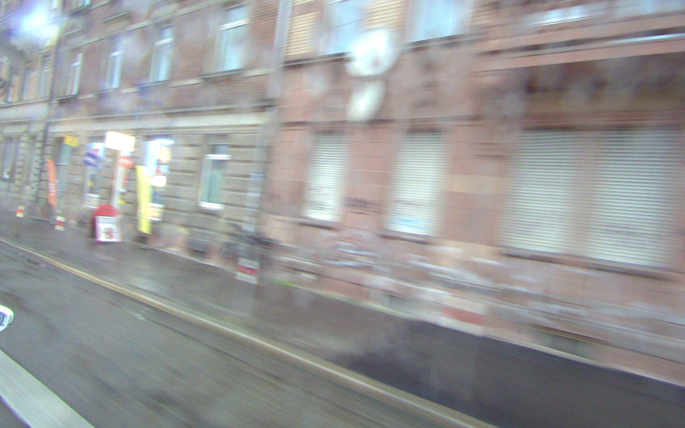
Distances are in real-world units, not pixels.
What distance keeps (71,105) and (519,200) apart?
1664 centimetres

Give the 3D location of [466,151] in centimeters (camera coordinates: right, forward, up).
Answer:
(213, 611, 121)

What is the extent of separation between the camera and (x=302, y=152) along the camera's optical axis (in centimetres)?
795

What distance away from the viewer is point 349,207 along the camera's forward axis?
7179 millimetres

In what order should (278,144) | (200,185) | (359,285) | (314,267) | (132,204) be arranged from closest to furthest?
(359,285) → (314,267) → (278,144) → (200,185) → (132,204)

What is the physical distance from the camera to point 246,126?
8.83 meters

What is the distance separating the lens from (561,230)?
5526mm

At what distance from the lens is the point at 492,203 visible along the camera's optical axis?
580 cm

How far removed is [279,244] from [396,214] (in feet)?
9.25

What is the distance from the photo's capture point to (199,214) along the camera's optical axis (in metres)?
9.65

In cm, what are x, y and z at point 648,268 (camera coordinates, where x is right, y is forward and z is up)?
(425, 491, -60)

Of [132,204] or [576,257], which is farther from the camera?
[132,204]

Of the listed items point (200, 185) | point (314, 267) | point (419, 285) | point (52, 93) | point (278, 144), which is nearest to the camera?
point (419, 285)

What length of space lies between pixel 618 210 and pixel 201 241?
8892 mm

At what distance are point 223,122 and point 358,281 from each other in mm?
5658

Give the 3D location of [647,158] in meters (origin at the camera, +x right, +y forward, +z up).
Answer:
(4.39, 5.10, 0.90)

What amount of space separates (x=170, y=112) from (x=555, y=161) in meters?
9.93

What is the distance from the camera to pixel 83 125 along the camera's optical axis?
13469 millimetres

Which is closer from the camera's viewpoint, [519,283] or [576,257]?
[576,257]

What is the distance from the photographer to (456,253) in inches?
238

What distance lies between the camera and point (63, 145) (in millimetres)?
14673

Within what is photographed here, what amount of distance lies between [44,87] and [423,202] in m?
18.9

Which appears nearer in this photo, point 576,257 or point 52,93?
point 576,257
